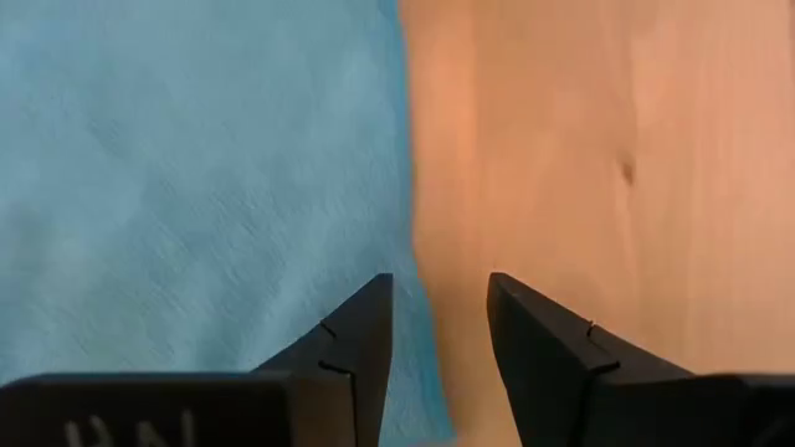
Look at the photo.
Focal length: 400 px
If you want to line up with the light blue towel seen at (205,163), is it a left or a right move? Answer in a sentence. I'm going with left.
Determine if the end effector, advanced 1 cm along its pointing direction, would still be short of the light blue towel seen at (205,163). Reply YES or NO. YES
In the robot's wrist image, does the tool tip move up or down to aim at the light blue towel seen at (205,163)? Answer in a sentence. It has to go up to point at the light blue towel seen at (205,163).
